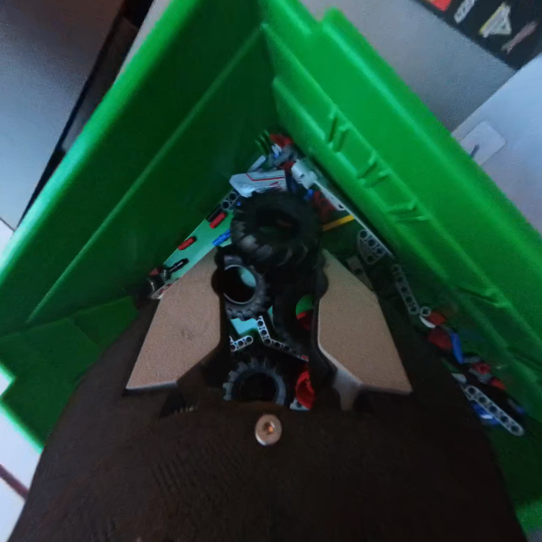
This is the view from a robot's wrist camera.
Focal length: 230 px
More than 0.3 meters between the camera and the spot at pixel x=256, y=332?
no
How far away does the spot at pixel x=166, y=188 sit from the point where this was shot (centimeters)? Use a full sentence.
The distance from the camera to the spot at pixel x=166, y=188 is 12.1 centimeters.
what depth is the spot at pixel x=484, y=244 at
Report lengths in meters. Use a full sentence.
The range from the camera to the spot at pixel x=484, y=244 is 0.074 meters.
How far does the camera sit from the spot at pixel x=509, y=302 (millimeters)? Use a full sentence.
The distance from the camera to the spot at pixel x=509, y=302 is 86 millimeters.
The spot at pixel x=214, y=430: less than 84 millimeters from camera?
yes
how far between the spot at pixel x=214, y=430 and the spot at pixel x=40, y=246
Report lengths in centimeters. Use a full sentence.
The straight-line distance between the spot at pixel x=214, y=430 and the spot at pixel x=40, y=246 is 10.8 centimeters.
